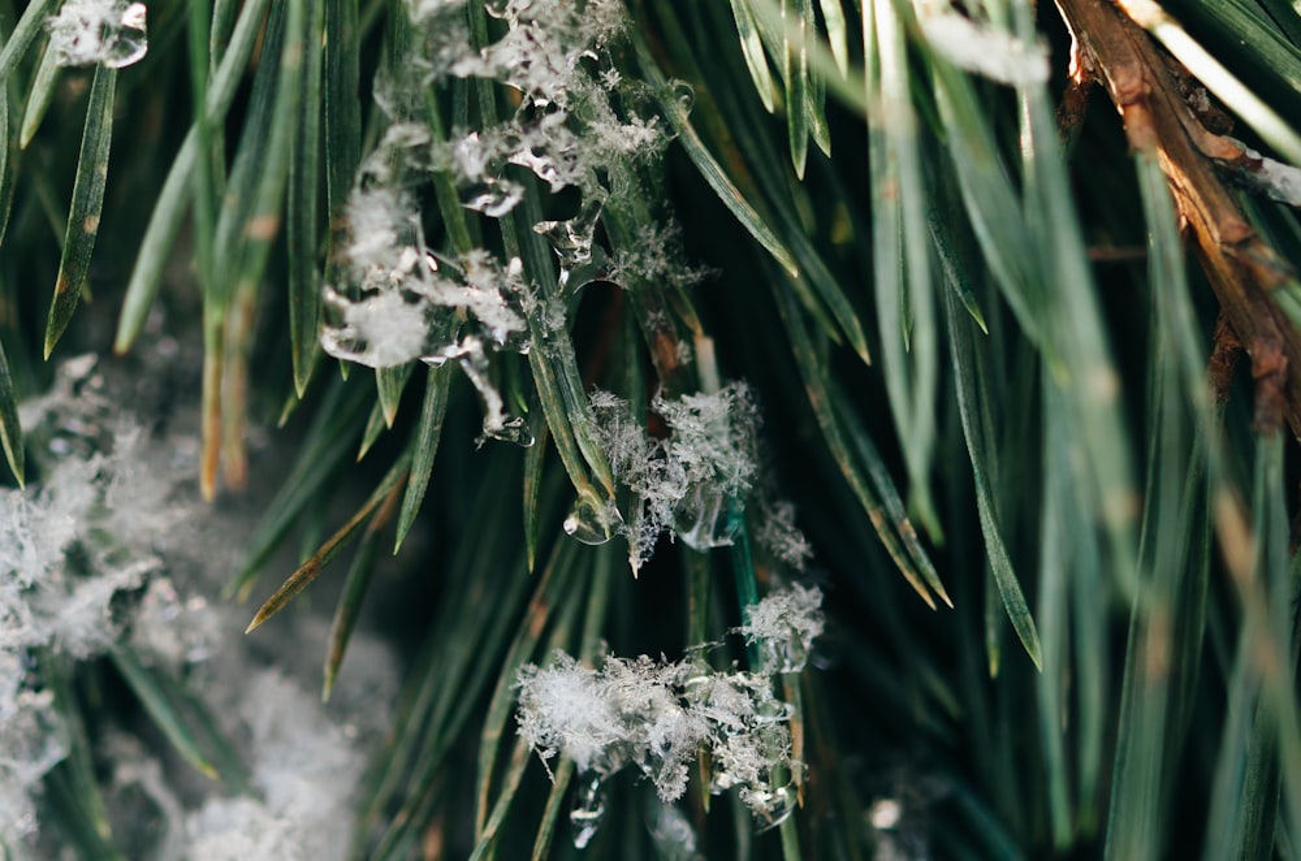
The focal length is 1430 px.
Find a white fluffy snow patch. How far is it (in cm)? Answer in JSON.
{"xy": [985, 50], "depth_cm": 7.6}
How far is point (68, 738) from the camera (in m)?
0.112
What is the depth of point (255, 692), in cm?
13.0
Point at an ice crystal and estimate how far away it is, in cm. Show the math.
Location: (668, 721)
Opposite edges: (517, 713), (787, 726)
Span in pixels = sqrt((787 - 517)^2 + (726 - 713)^2) = 270 px
Actual span: about 1.9 cm
Depth = focal length * actual span / span in pixels = 1430 * 1.9 / 270 = 10.1 cm
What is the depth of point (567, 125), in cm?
9.4
